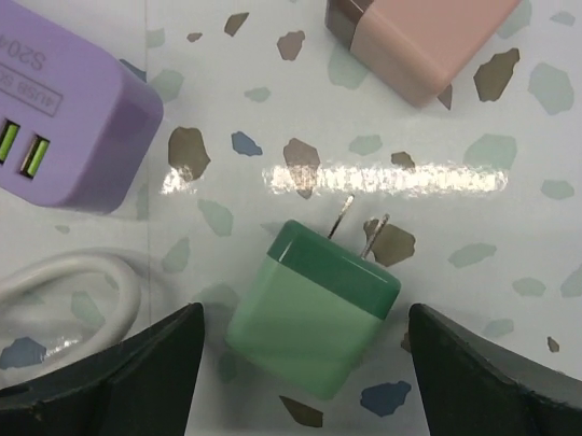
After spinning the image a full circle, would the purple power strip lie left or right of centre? Left.
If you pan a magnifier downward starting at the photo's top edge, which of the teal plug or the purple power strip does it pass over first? The purple power strip.
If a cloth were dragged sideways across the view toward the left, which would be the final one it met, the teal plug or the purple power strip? The purple power strip.
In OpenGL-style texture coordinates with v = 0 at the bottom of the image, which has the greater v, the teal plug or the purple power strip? The purple power strip.
